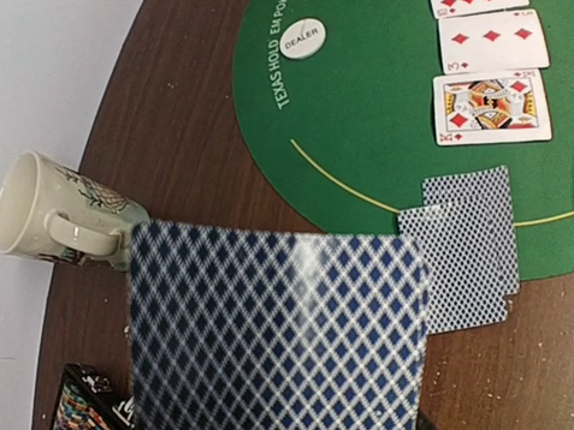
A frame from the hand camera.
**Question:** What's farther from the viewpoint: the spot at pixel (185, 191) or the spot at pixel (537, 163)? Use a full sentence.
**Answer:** For the spot at pixel (185, 191) versus the spot at pixel (537, 163), the deeper object is the spot at pixel (185, 191).

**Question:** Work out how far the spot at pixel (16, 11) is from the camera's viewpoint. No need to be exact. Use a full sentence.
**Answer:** The z-distance from the camera to the spot at pixel (16, 11) is 390 mm.

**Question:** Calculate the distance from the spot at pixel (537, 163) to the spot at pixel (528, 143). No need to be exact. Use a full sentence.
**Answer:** Going straight from the spot at pixel (537, 163) to the spot at pixel (528, 143) covers 16 mm.

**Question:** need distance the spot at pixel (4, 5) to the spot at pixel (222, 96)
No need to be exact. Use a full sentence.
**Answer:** The direct distance between the spot at pixel (4, 5) and the spot at pixel (222, 96) works out to 321 mm.

